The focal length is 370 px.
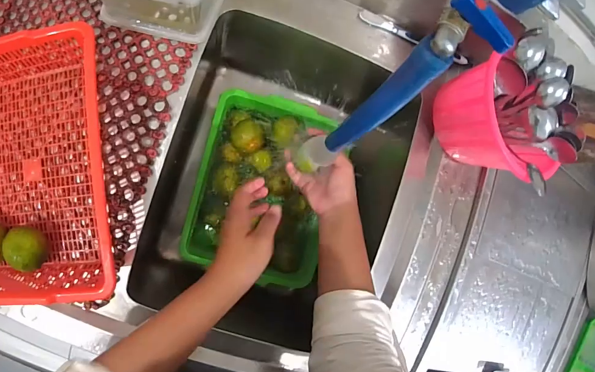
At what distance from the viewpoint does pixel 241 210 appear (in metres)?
0.395

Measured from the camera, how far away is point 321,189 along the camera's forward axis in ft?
1.730

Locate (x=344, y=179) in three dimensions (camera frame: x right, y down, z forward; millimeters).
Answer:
(64, -9, 502)

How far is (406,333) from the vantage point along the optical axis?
508 millimetres

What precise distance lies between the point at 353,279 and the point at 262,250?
14.7 cm

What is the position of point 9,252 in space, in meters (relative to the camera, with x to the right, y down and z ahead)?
(-0.323, 0.073, 0.325)

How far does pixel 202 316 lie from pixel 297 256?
361 millimetres

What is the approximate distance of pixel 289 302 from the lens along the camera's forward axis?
2.377 feet

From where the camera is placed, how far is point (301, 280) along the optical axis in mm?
673

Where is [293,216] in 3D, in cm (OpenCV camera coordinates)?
(-0.7, 5.6, 69.7)

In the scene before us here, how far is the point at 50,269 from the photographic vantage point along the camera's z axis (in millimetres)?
396

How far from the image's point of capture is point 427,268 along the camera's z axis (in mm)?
510

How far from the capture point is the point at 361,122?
10.91 inches

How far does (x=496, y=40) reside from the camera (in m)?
0.160
